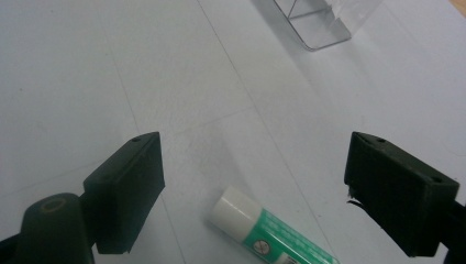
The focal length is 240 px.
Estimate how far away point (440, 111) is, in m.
0.232
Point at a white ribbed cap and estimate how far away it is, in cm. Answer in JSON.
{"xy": [235, 213], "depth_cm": 14.7}
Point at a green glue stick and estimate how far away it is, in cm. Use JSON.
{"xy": [254, 228], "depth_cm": 14.4}
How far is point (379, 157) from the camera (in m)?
0.078
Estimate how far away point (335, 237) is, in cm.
17.5
